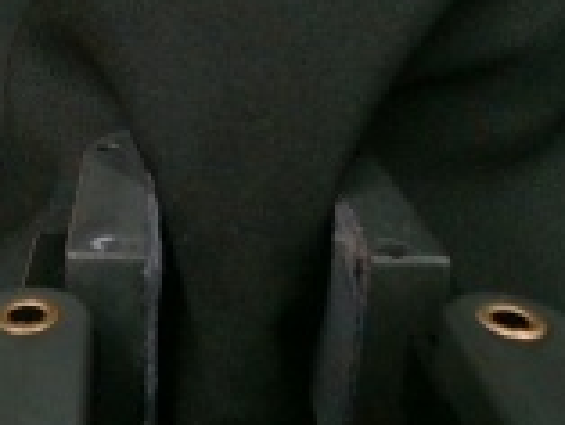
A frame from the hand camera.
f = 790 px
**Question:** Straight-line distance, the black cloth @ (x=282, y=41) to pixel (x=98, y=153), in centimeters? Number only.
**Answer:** 2.9

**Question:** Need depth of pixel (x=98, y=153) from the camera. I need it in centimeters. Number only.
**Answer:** 10.4

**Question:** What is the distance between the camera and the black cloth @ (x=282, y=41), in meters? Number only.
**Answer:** 0.095

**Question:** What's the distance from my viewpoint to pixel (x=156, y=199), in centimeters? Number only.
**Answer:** 9.2

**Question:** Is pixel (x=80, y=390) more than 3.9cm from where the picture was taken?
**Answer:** Yes.

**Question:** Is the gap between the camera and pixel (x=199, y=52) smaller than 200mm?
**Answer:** Yes.

